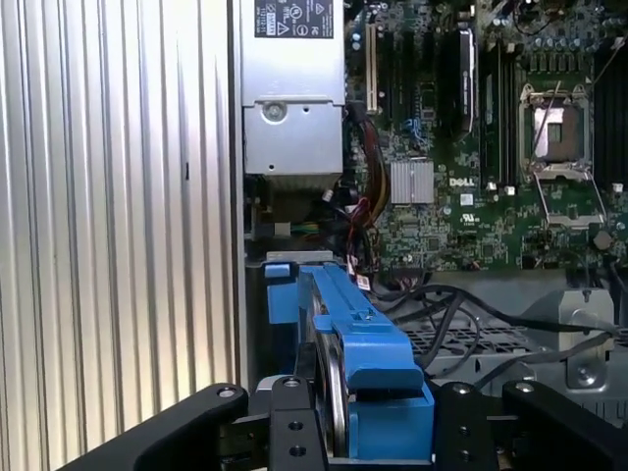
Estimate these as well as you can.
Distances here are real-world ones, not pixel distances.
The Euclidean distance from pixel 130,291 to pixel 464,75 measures 39.1cm.
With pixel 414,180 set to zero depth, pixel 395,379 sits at -29.2cm.
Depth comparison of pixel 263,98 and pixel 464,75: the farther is pixel 464,75.
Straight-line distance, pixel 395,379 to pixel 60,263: 43.0cm.
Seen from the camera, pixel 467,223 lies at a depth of 40.2cm.
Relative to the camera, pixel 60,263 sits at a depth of 41.0cm.
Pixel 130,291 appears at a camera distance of 41.2cm.
